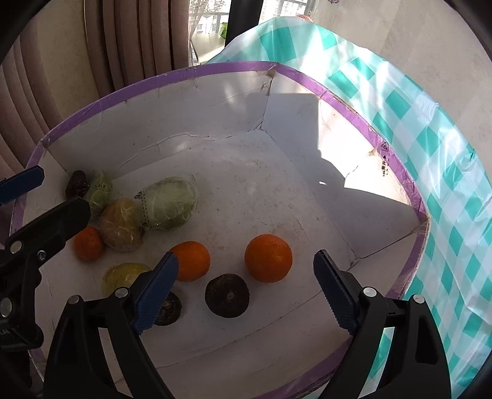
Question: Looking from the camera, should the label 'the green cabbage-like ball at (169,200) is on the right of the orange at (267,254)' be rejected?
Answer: yes

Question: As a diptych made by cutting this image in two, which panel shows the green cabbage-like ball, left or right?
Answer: left

